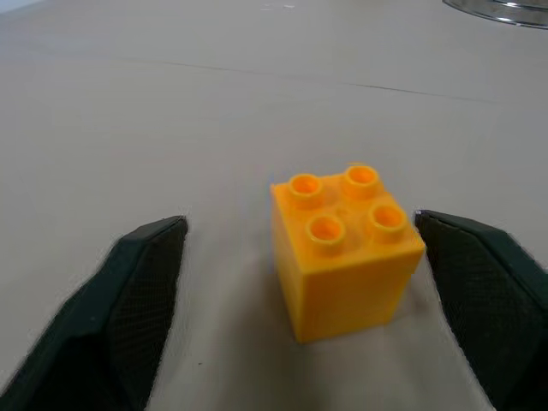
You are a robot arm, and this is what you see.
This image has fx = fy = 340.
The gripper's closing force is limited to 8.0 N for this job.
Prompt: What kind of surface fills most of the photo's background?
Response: A plain, pale greyish surface

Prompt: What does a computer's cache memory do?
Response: It keeps frequently used data close at hand so that the processor can get it faster.

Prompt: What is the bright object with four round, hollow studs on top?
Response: A toy building brick

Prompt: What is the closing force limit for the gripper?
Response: 8.0 N

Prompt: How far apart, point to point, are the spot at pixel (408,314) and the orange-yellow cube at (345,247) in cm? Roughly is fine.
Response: 4 cm

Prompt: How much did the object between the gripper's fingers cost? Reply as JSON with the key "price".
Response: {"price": "can't tell from the photo"}

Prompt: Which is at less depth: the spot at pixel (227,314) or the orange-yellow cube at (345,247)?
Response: the orange-yellow cube at (345,247)

